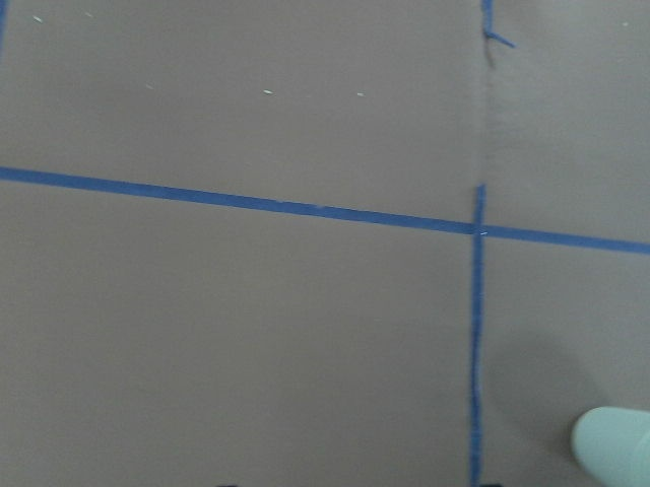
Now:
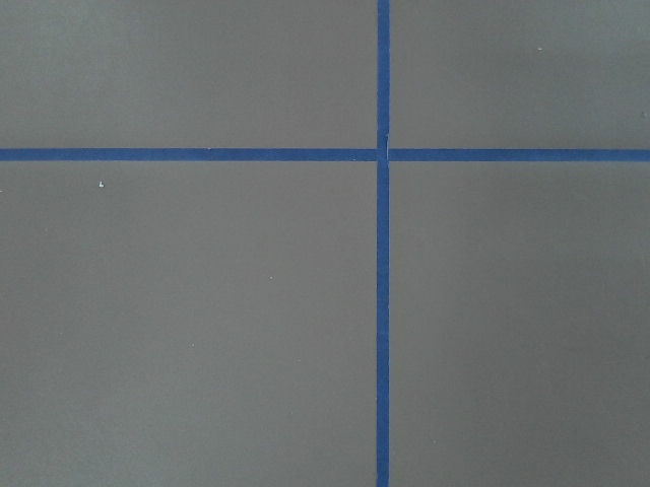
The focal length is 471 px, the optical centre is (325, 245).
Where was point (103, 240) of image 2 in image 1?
out of view
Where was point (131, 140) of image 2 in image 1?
out of view
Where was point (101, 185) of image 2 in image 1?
out of view
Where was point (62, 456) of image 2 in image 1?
out of view
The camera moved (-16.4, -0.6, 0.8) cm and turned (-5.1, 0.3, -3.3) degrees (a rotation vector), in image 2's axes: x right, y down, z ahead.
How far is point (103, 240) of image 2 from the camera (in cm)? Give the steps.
Match in image 1: out of view, so can't triangulate
Estimated depth ≈ 38.0 cm
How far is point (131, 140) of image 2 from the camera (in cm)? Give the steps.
Match in image 1: out of view, so can't triangulate
Estimated depth ≈ 37.9 cm
